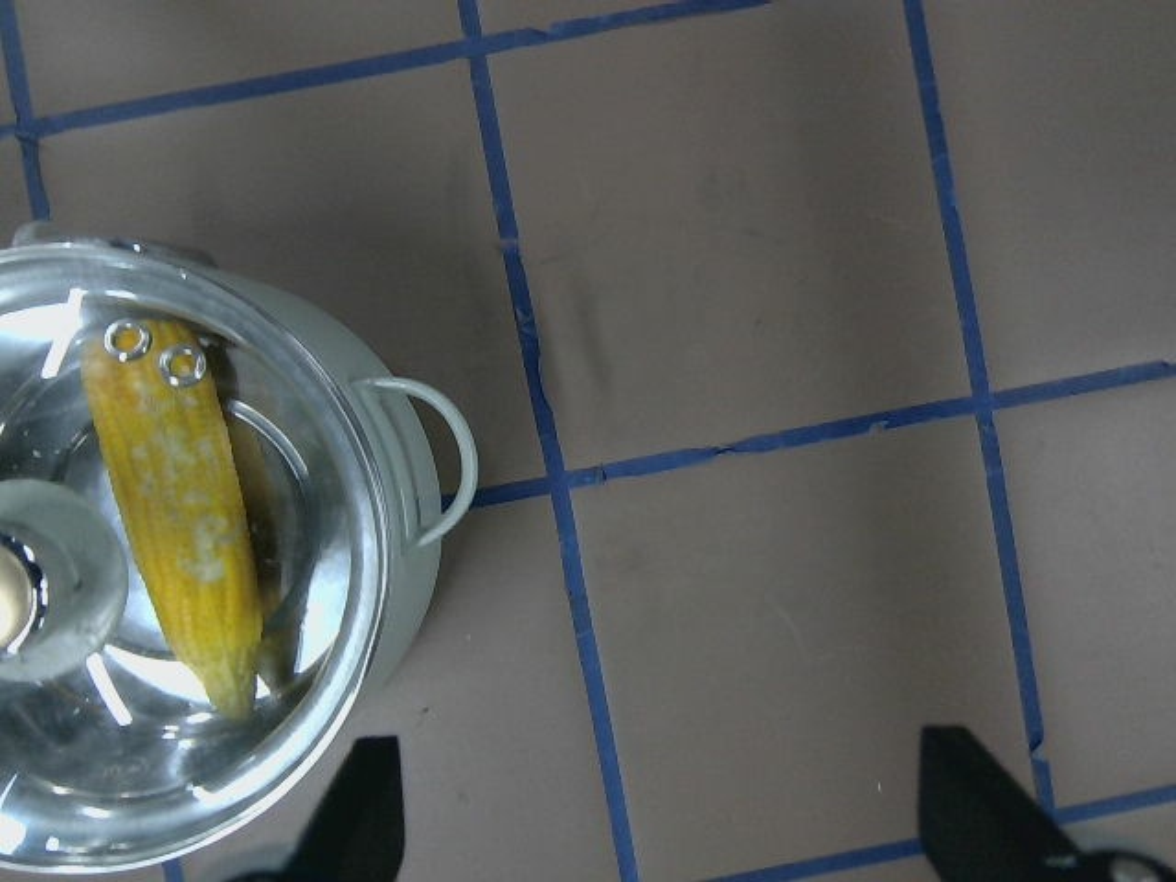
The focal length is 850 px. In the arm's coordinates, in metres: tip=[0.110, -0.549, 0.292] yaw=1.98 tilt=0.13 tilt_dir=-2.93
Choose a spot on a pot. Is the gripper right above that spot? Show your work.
Pot: pixel (124, 767)
Where the gripper would land: (603, 555)
Error right in the image ~ -0.211 m
Error up in the image ~ -0.076 m
Image right, in the arm's axes = (cos(yaw), sin(yaw)) = (cos(1.98), sin(1.98)) = (-0.398, 0.917)
Image up, in the arm's axes = (-sin(yaw), cos(yaw)) = (-0.917, -0.398)
Move = error right * image right + error up * image up = -0.211 * (-0.398, 0.917) + (-0.076) * (-0.917, -0.398) = (0.154, -0.163) m
Target = tip + move = (0.110, -0.549) + (0.154, -0.163) = (0.264, -0.712) m
Length of the move = sqrt(0.154**2 + (-0.163)**2) = 0.224 m
Lined up (within 0.02 m)? 0.224 >= 0.02, so no
